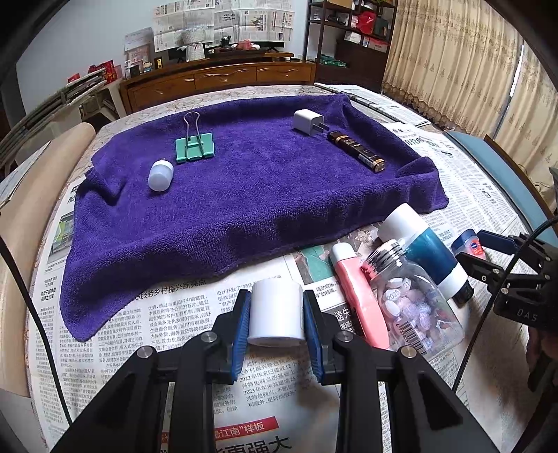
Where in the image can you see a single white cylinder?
(276, 312)

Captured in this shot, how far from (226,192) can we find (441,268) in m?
0.175

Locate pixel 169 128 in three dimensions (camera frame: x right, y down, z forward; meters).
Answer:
(-0.134, -0.144, 0.219)

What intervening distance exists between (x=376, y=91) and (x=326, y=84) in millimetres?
791

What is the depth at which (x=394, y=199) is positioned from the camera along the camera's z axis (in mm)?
153

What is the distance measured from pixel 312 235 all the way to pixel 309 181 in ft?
0.227

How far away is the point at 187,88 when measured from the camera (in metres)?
1.403

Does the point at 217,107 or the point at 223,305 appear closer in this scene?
the point at 223,305

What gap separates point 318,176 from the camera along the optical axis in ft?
0.634

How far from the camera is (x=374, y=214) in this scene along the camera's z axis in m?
0.156

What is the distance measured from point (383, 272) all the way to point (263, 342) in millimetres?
82

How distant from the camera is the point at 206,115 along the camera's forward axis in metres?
0.230

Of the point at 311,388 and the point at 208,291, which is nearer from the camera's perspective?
the point at 311,388

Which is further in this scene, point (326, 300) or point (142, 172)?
point (142, 172)

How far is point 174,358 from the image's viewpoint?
66 mm

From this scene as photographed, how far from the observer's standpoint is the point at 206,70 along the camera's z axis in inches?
52.24

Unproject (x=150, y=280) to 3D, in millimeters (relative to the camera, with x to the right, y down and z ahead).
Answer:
(-81, 25, 121)

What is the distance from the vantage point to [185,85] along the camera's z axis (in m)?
1.364
